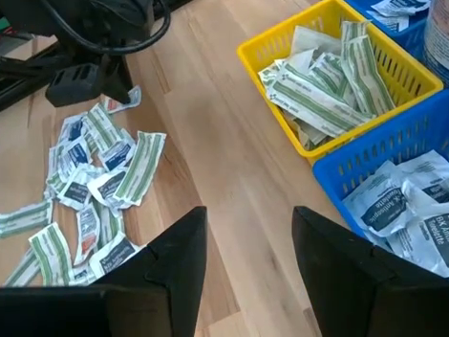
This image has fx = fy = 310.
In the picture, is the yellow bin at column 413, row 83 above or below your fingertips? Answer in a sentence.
In the picture, the yellow bin at column 413, row 83 is above the fingertips.
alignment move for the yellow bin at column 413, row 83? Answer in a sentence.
Before approaching the yellow bin at column 413, row 83, the arm must first move 13.8 cm right and 3.0 cm up.
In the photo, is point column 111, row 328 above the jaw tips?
No.
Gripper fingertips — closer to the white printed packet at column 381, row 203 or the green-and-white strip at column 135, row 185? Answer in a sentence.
Given the white printed packet at column 381, row 203 and the green-and-white strip at column 135, row 185, the closer one to the gripper is the white printed packet.
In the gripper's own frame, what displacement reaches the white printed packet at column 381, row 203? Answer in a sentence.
The fingertips will meet the white printed packet at column 381, row 203 after a gripper-frame move of 10.5 cm right, 5.1 cm down and 10.7 cm forward.
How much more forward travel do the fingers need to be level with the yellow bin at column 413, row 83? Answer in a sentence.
Projected onto the approach axis, the distance from the fingertips to the yellow bin at column 413, row 83 comes to 15.3 cm.
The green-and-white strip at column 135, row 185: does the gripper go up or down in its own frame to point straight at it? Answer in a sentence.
In the gripper's own frame, pointing straight at the green-and-white strip at column 135, row 185 requires the gripper to move down.
